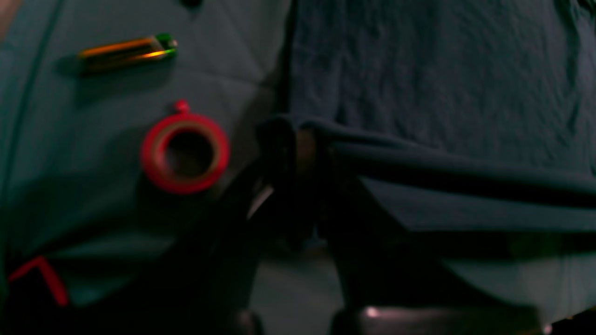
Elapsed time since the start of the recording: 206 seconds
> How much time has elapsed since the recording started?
The elapsed time is 206 seconds.
> Distance from the red tape roll located at (185, 154) to the T-shirt located at (442, 70)? Tell me briefly.
approx 0.213 m
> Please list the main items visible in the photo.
Roll of tape, battery-like cylinder, dark blue fabric, gripper
> Guess how far the red tape roll located at (185, 154) is from the lens. Tell me briefly.
About 0.159 m from the camera.
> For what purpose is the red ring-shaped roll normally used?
Sticking things together
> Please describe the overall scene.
The photo shows a dimly lit surface with a dark blue piece of fabric spread over its right side. Several small objects lie to the left of the fabric, and the dark shape of a gripper extends into view from the bottom.
> Tell me the distance from the camera to the green-tipped battery located at (127, 49). Tell me briefly.
The depth is 0.152 m.
